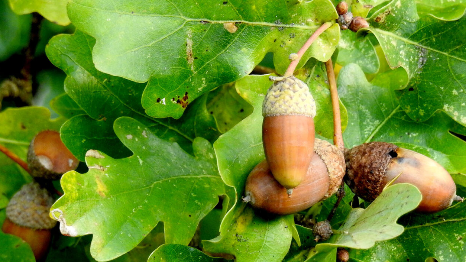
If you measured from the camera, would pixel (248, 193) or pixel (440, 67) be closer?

pixel (248, 193)

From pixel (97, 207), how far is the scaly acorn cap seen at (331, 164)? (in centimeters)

7.1 centimetres

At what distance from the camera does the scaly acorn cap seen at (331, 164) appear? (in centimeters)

23.7 centimetres

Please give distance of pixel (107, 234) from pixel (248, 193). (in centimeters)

4.6 centimetres

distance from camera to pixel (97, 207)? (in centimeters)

24.3 centimetres

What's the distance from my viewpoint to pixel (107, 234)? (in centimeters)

24.3 centimetres

